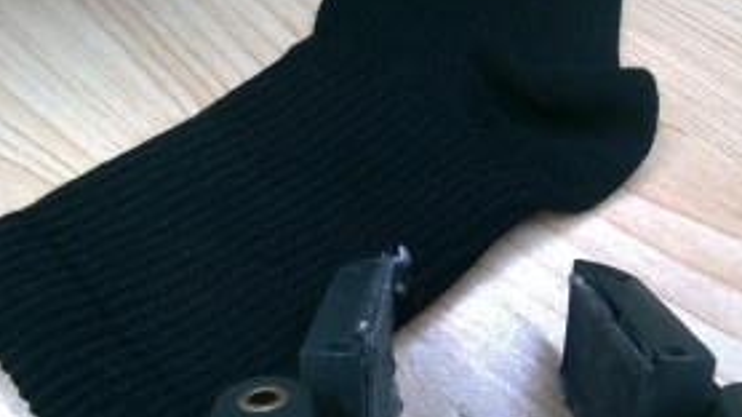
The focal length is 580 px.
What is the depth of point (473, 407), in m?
0.106
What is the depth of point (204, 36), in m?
0.156
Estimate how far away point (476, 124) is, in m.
0.130
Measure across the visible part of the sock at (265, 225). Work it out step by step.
Actual size ≈ 13.4 cm
Endpoints: (22, 392), (531, 44)
Size in pixels = sqrt((531 - 22)^2 + (392 - 44)^2) = 617 px
